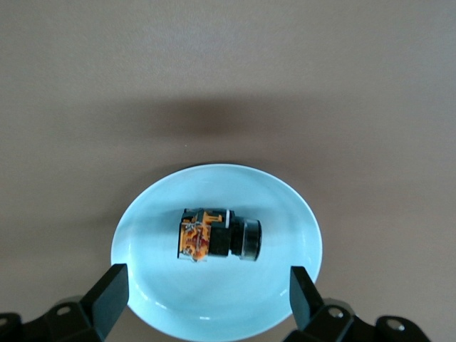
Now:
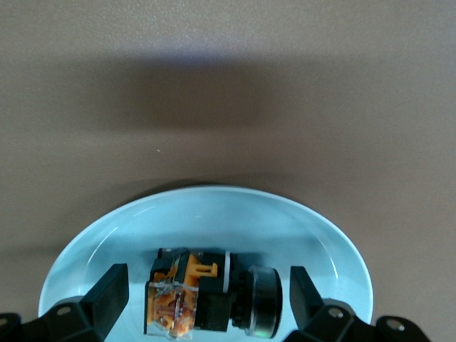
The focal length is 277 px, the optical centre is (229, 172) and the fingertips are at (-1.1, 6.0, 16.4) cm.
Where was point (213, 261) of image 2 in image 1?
[219, 213]
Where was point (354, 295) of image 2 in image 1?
[309, 242]
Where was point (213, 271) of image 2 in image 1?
[219, 219]
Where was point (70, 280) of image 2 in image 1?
[128, 230]
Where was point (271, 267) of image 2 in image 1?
[256, 218]
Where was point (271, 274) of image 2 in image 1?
[255, 223]
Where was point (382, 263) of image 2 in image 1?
[327, 221]
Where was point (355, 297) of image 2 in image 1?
[310, 243]
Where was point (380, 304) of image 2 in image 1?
[326, 250]
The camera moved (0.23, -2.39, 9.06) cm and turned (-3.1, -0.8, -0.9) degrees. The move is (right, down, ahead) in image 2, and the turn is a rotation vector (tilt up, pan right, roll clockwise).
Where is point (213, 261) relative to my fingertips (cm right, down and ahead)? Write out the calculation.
Same point in image 1: (219, 213)
Lens distortion: small
With the camera's turn undone = (219, 213) rotated by (3.1, 0.8, 0.9) degrees = (222, 198)
Disparity in y = 198 - 261 = -63 px
Pixels from centre = 198 - 172 = 26 px
Depth = (focal length × move down - pixels from centre × move ahead) / disparity = (277 × (-2.39) - 26 × 9.06) / (-63) = (-662.03 - 235.56) / (-63) = -897.59 / (-63) = 14.2 cm
Right of the camera = (x - centre x) × depth / focal length = (213 - 229) × 14.2 / 277 = -0.8 cm
Down from the camera = (y - centre y) × depth / focal length = (261 - 172) × 14.2 / 277 = 4.6 cm
From the fingertips = (right, down, depth) - fingertips = (-0.8, 4.6, 14.2) - (-1.1, 6.0, 16.4) = (0.3, -1.4, -2.2) cm
Between the fingers? maybe
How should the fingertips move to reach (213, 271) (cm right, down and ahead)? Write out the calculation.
Same point in image 1: (219, 219)
Lens distortion: small
With the camera's turn undone = (219, 219) rotated by (3.1, 0.8, 0.9) degrees = (222, 204)
Disparity in y = 204 - 271 = -67 px
Pixels from centre = 204 - 172 = 32 px
Depth = (focal length × move down - pixels from centre × move ahead) / disparity = (277 × (-2.39) - 32 × 9.06) / (-67) = (-662.03 - 289.92) / (-67) = -951.95 / (-67) = 14.2 cm
Right of the camera = (x - centre x) × depth / focal length = (213 - 229) × 14.2 / 277 = -0.8 cm
Down from the camera = (y - centre y) × depth / focal length = (271 - 172) × 14.2 / 277 = 5.1 cm
From the fingertips = (right, down, depth) - fingertips = (-0.8, 5.1, 14.2) - (-1.1, 6.0, 16.4) = (0.3, -0.9, -2.2) cm
Between the fingers? maybe
